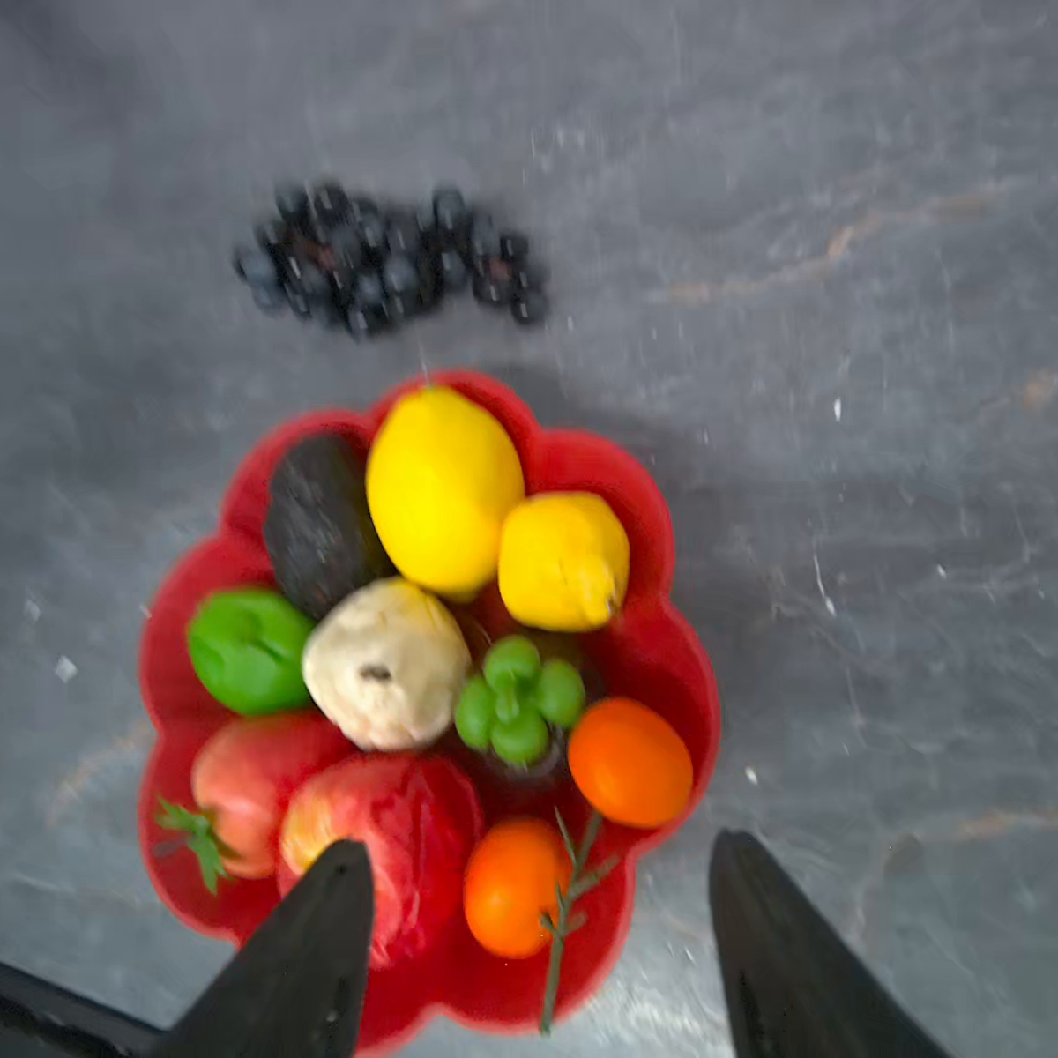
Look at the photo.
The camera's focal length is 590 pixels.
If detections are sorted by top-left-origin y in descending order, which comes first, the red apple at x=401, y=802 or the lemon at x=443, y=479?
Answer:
The red apple.
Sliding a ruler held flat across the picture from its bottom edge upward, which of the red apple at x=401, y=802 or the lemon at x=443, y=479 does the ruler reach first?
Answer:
The red apple.
